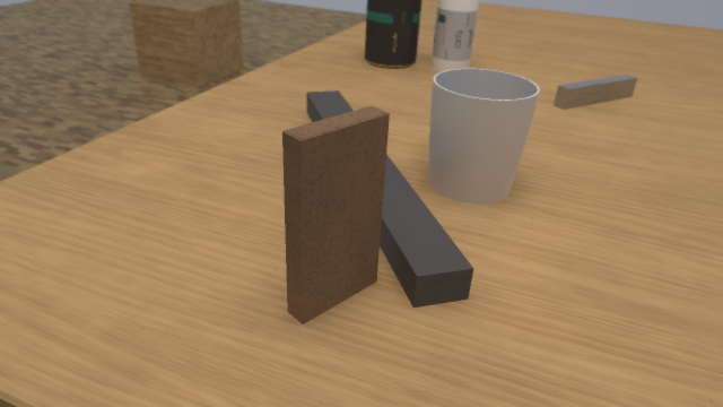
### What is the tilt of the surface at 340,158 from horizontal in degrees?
about 90 degrees

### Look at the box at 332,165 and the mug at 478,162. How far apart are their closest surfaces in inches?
about 4.0in

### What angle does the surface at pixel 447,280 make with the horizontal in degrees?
about 90 degrees

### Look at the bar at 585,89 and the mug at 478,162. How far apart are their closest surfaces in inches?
about 7.0in

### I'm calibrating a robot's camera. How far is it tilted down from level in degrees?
about 30 degrees

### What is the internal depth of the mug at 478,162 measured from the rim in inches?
about 2.9in

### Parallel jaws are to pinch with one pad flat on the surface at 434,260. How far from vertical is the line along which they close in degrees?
about 0 degrees

